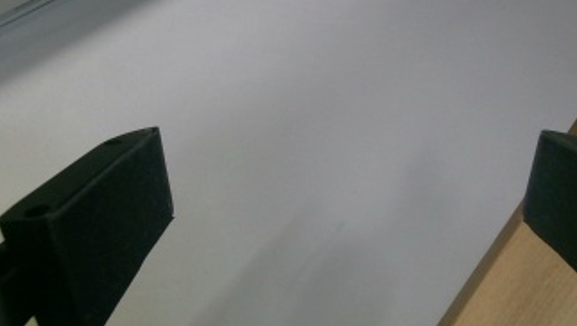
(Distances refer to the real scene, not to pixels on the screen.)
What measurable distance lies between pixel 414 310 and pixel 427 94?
96 mm

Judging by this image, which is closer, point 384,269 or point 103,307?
point 103,307

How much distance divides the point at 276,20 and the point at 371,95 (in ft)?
0.230

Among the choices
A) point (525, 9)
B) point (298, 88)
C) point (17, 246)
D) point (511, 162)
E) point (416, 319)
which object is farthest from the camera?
point (525, 9)

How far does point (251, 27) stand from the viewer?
204 mm

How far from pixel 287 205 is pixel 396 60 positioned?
0.304ft

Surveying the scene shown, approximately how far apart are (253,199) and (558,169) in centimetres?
10.2

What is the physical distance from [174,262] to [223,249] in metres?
0.017

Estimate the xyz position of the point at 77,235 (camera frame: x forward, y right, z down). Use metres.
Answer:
(0.070, -0.036, 0.012)

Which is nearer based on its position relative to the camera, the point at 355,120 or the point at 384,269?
the point at 384,269

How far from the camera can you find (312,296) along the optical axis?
130 millimetres

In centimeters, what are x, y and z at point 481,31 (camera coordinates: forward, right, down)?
(19.3, 10.0, -6.9)

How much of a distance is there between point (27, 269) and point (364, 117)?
13.2cm

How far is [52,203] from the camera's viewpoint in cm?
6.8

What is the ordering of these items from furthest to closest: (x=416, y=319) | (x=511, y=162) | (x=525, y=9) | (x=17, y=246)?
1. (x=525, y=9)
2. (x=511, y=162)
3. (x=416, y=319)
4. (x=17, y=246)

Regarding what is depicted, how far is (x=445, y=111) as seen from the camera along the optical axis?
0.167m

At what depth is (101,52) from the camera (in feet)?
0.657

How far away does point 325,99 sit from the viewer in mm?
175

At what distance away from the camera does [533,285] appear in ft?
0.457

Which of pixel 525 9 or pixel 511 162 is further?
pixel 525 9

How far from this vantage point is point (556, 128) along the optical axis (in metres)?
0.159

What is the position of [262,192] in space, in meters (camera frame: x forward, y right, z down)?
(0.152, -0.010, 0.011)

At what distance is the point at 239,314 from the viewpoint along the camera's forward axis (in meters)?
0.129
